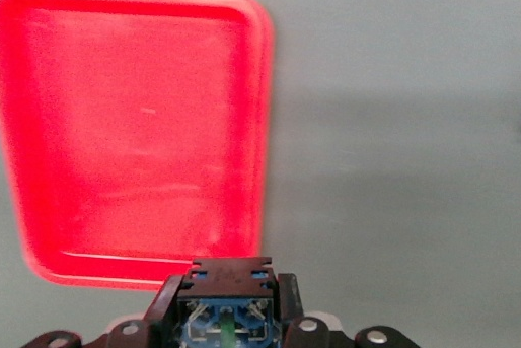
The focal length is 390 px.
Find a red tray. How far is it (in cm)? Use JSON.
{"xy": [130, 91], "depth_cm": 40.6}
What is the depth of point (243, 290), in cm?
14.0
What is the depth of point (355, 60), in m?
0.389
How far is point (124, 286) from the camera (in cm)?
47.1
